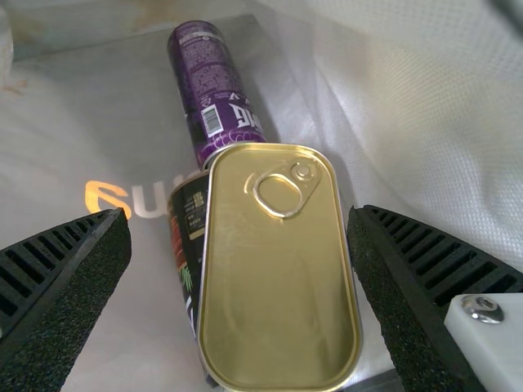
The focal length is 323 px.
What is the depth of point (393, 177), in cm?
24.4
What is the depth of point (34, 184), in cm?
27.4
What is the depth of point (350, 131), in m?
0.286
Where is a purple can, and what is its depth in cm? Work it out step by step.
Location: (215, 89)
Opposite edges: (182, 100), (239, 76)
Size in the image = √((239 − 182)² + (100 − 76)²) = 62 px
Actual size ≈ 5.4 cm
Distance from the camera = focal length × actual size ÷ size in the image = 323 × 5.4 ÷ 62 = 28.1 cm
